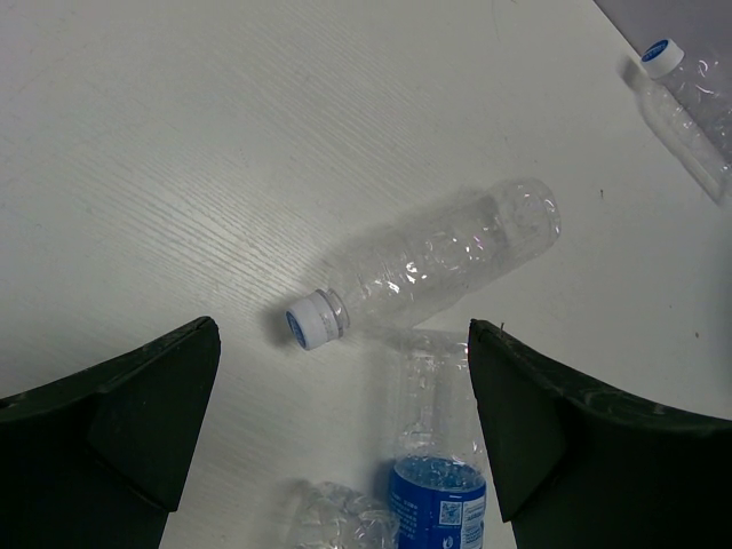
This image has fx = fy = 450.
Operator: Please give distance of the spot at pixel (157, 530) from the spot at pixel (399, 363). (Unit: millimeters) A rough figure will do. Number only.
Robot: 237
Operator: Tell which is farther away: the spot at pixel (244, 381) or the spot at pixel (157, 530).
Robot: spot at pixel (244, 381)
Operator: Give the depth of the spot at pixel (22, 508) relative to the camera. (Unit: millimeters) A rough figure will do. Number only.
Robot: 66
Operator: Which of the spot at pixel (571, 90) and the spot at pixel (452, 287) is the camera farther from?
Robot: spot at pixel (571, 90)
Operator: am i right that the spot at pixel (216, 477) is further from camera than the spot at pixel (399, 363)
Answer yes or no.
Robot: No.
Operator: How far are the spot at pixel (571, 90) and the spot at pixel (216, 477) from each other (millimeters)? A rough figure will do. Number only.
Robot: 443
